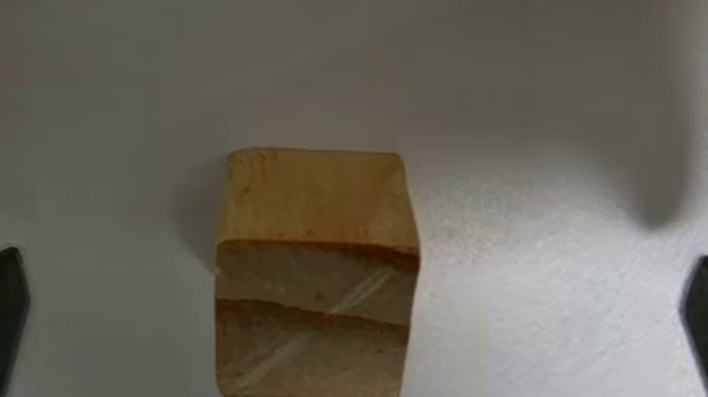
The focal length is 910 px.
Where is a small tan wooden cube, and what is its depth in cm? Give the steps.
Pixel: (319, 252)
Opposite edges: (217, 272), (416, 279)
Span in pixels = sqrt((416 - 217)^2 + (279 - 272)^2) = 199 px
Actual span ≈ 2.3 cm
Distance from the camera = focal length * actual span / span in pixels = 910 * 2.3 / 199 = 10.5 cm
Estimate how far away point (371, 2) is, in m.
0.121
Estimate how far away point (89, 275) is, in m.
0.145
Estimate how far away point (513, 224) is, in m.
0.139
